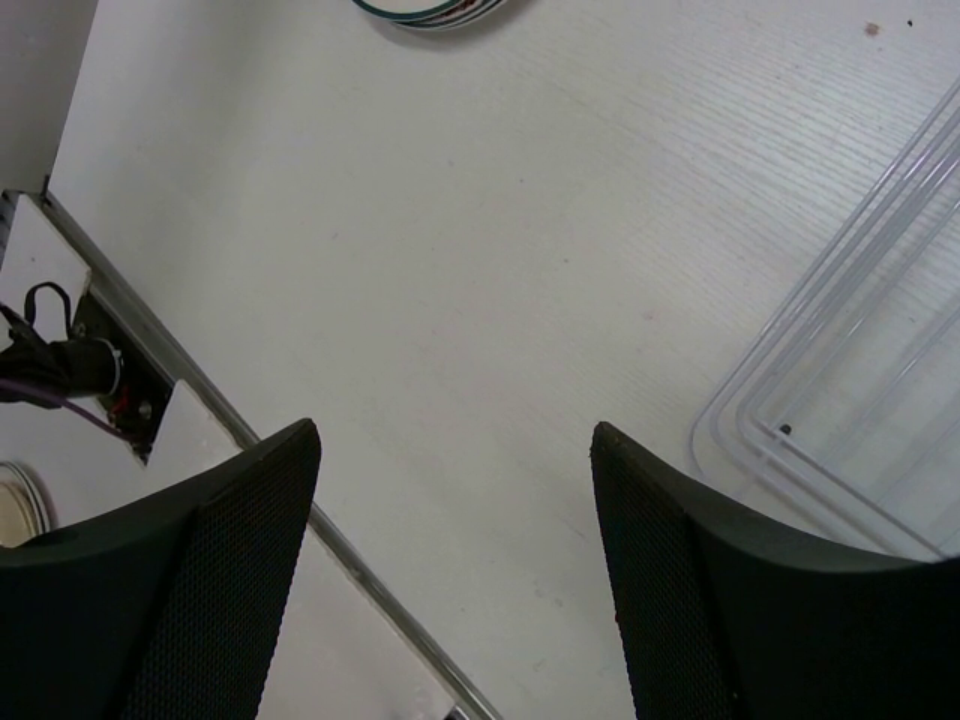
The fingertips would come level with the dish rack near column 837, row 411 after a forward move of 9.9 centimeters.
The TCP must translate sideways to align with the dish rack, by 19.7 centimeters to the right.
